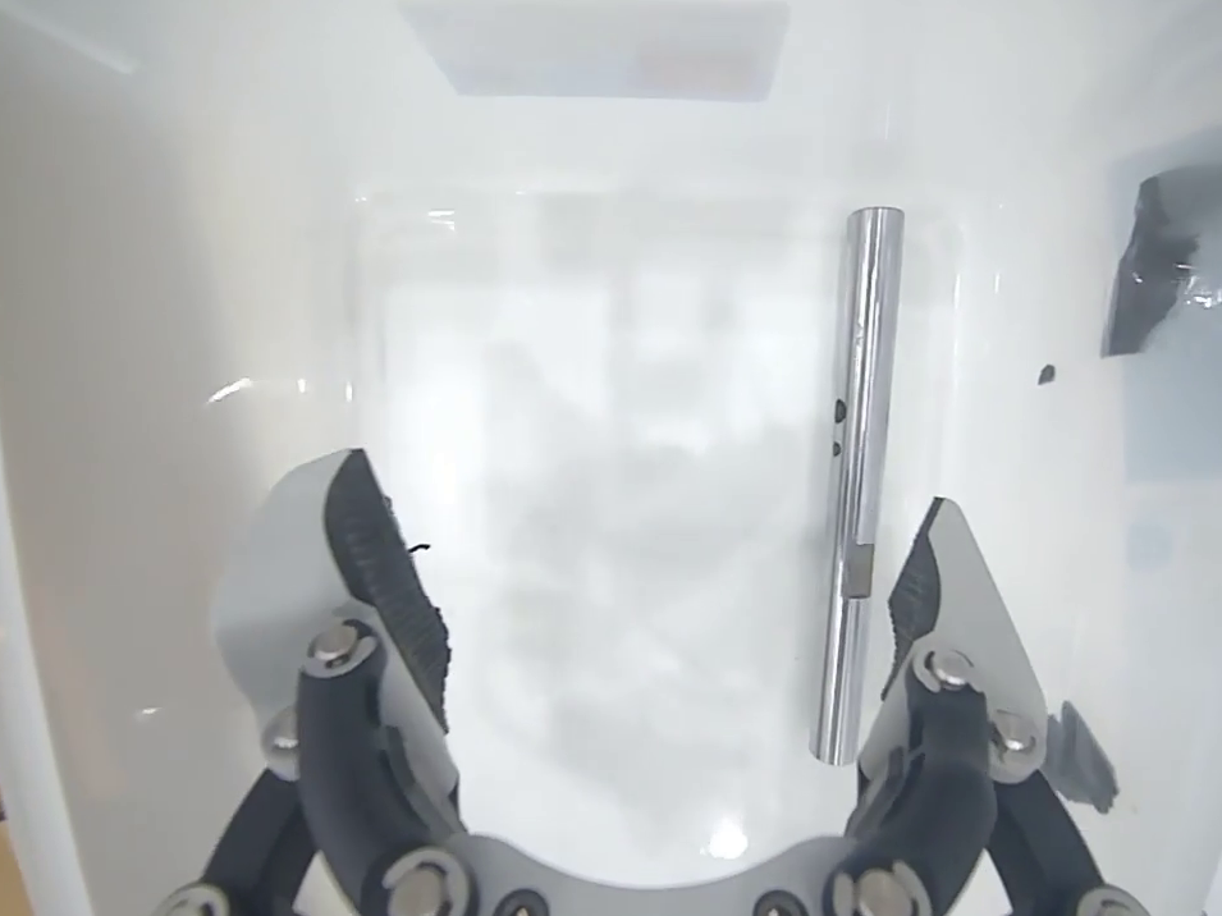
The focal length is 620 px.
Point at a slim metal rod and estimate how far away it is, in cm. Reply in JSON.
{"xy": [859, 486], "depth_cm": 17.2}
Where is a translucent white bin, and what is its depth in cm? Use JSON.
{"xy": [13, 344], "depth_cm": 9.6}
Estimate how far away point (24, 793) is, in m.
0.099
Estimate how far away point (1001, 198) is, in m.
0.156
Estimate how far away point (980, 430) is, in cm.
17.3
